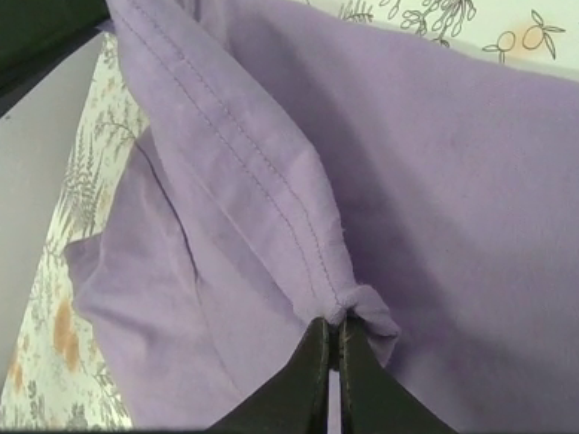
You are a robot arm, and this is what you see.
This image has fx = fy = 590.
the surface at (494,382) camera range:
0.147 m.
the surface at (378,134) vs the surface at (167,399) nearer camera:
The surface at (378,134).
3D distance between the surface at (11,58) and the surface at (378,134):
0.123 m.
